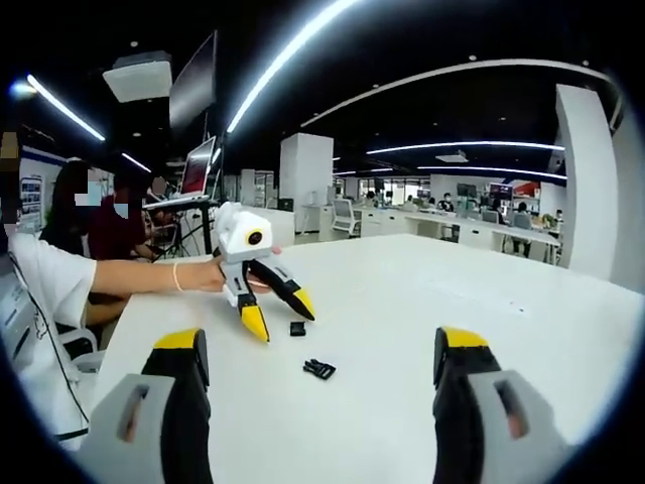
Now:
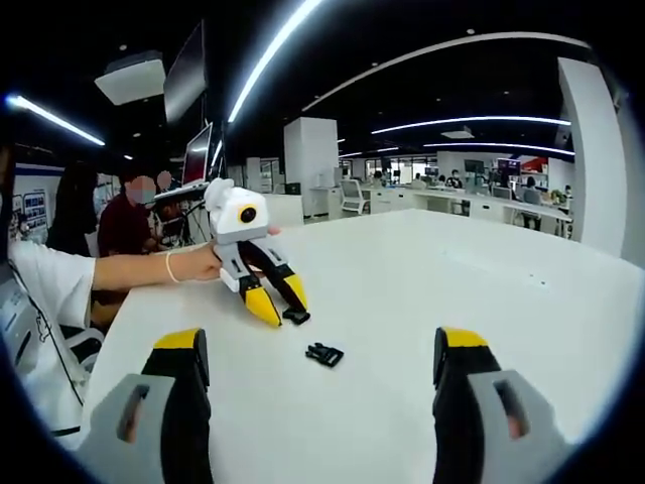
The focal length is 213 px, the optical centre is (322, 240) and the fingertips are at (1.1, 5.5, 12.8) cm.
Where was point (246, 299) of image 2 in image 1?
[242, 316]
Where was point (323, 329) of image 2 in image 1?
[318, 346]
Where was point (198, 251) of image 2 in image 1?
[204, 265]
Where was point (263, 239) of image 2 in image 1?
[266, 258]
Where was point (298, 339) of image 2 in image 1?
[293, 355]
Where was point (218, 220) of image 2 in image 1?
[228, 241]
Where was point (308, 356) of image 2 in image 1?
[305, 370]
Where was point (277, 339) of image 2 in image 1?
[269, 355]
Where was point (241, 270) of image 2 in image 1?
[241, 288]
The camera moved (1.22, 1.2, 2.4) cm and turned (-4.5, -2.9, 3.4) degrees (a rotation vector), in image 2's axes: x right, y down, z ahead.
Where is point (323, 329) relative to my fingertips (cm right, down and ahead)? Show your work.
In image 1: (318, 346)
Lens distortion: too large to triangulate
Depth by eye ≈ 20.9 cm
Right of the camera ≈ 0.1 cm
Down from the camera ≈ 9.3 cm
From the fingertips = (right, down, depth) − fingertips = (0.1, 9.3, 20.9) − (1.1, 5.5, 12.8) = (-1.0, 3.8, 8.1) cm
Between the fingers? no
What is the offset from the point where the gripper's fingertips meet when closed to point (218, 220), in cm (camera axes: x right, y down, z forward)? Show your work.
In image 1: (228, 241)
Lens distortion: too large to triangulate
Depth by eye ≈ 25.0 cm
Right of the camera ≈ -13.4 cm
Down from the camera ≈ -2.6 cm
From the fingertips = (right, down, depth) − fingertips = (-13.4, -2.6, 25.0) − (1.1, 5.5, 12.8) = (-14.5, -8.1, 12.2) cm
Between the fingers? no
